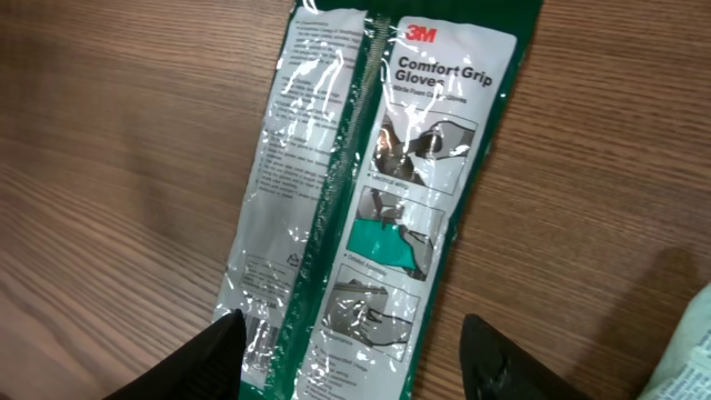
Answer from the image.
### Is it wrong to say the barcode isn't to the left of the packet located at (398, 68)?
Yes

### If someone at the camera is told to take the leftmost of the two, which do they pick, the barcode or the packet located at (398, 68)?
The barcode

